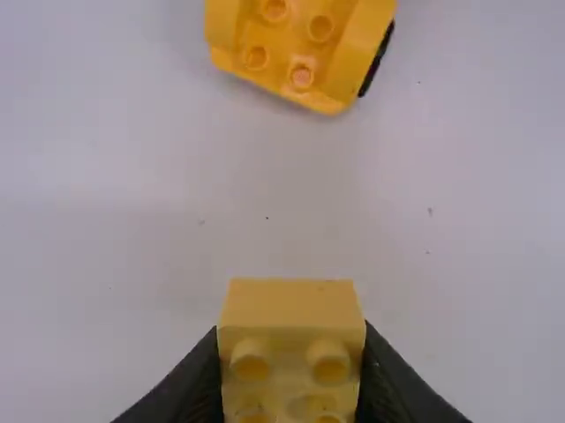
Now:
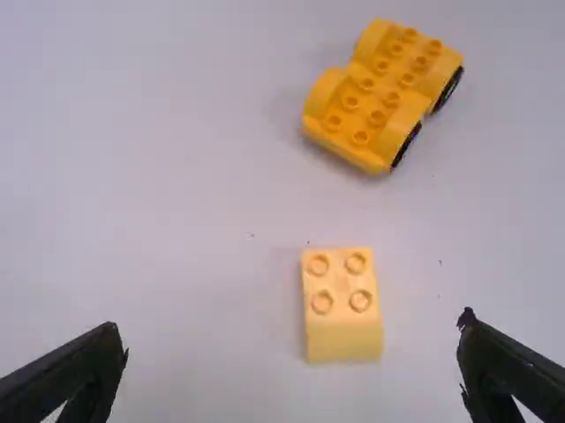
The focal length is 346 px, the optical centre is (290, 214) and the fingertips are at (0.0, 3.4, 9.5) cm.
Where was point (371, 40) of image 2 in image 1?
out of view
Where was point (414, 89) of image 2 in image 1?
out of view
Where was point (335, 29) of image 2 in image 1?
out of view
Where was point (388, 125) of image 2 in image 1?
[343, 41]
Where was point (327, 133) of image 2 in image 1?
[250, 75]
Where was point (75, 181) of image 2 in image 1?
out of view
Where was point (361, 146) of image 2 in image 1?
[305, 90]
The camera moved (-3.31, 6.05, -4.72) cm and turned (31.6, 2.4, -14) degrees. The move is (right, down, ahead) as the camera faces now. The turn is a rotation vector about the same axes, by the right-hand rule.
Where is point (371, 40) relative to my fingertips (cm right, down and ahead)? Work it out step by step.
Same point in image 1: out of view, so can't triangulate
Estimated depth: about 19.2 cm
Right of the camera = (x - centre x) * depth / focal length = (371 - 290) * 19.2 / 346 = 4.5 cm
Down from the camera = (y - centre y) * depth / focal length = (40 - 214) * 19.2 / 346 = -9.7 cm
Offset = (right, down, depth) - fingertips = (4.5, -9.7, 19.2) - (0.0, 3.4, 9.5) = (4.5, -13.1, 9.7) cm
Is that point where the fingertips would close? no
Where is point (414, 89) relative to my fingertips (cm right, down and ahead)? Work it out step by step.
Same point in image 1: out of view, so can't triangulate
Estimated depth: about 18.8 cm
Right of the camera = (x - centre x) * depth / focal length = (414 - 290) * 18.8 / 346 = 6.7 cm
Down from the camera = (y - centre y) * depth / focal length = (89 - 214) * 18.8 / 346 = -6.8 cm
Offset = (right, down, depth) - fingertips = (6.7, -6.8, 18.8) - (0.0, 3.4, 9.5) = (6.7, -10.2, 9.3) cm
Is that point where the fingertips would close? no
